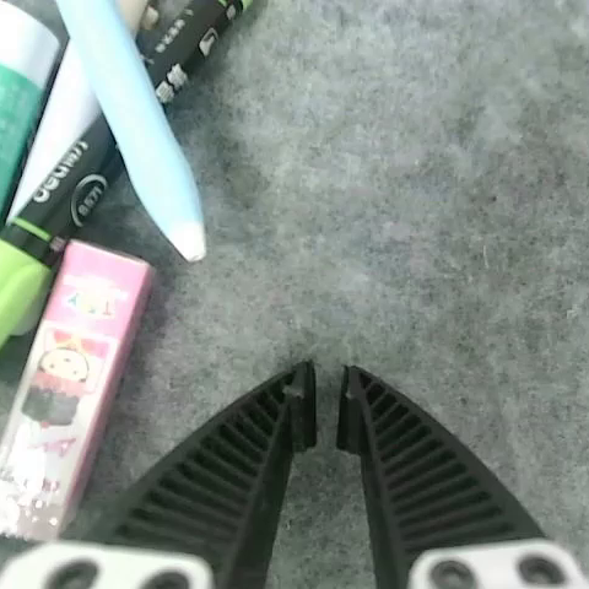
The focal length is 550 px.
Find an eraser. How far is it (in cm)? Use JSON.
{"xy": [63, 381], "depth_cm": 11.6}
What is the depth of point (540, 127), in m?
0.152
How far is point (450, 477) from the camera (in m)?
0.098
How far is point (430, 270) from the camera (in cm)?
14.4
